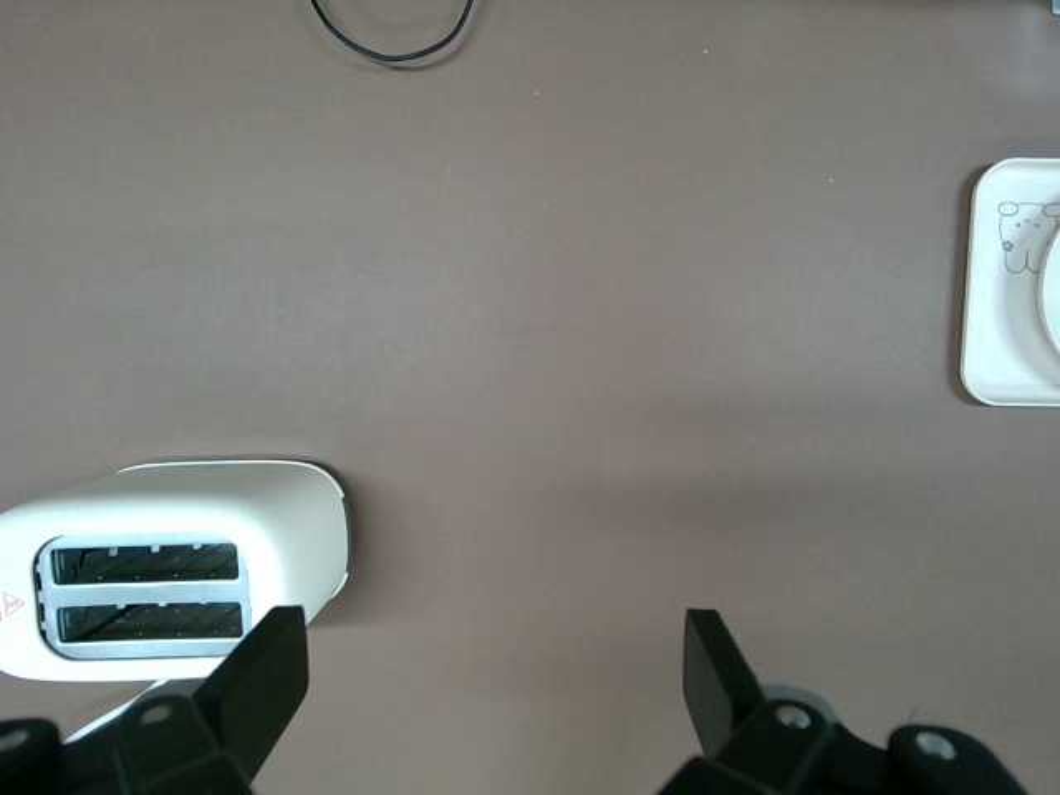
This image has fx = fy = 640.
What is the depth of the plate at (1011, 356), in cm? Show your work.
Physical size ~ 22.1 cm
Edge pixels: (1010, 159), (1010, 404)
Size in the image = 404 - 159 = 245 px
Distance = focal length * physical size / size in the image = 640 * 22.1 / 245 = 57.7 cm
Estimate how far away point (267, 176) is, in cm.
57.3
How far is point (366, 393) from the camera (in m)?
0.59
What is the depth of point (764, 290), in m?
0.58
